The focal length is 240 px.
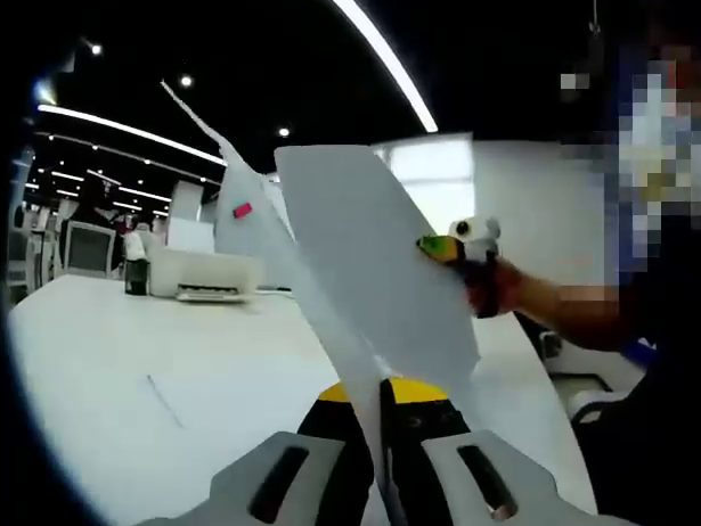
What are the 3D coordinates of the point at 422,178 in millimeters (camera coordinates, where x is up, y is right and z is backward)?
(1015, 836, -2647)

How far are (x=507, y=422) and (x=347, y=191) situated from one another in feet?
0.864

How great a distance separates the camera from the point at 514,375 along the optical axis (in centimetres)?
27.3

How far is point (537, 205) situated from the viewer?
6.112ft

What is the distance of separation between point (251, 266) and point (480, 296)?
741mm

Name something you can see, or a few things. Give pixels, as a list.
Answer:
- white table (128, 378)

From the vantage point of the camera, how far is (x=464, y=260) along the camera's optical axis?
251 mm

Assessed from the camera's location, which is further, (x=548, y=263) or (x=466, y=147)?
(x=466, y=147)

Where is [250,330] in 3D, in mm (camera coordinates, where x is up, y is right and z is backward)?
(-134, -204, -442)

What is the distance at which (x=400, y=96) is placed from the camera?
2.350 meters

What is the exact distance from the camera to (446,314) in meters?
0.243

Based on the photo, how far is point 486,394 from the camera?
0.228 m

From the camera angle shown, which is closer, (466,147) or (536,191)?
(536,191)

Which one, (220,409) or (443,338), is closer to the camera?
(220,409)

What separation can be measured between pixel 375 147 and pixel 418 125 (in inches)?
27.16

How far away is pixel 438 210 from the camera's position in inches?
98.35

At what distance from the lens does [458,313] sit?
0.263 metres

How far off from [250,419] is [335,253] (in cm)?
16.0
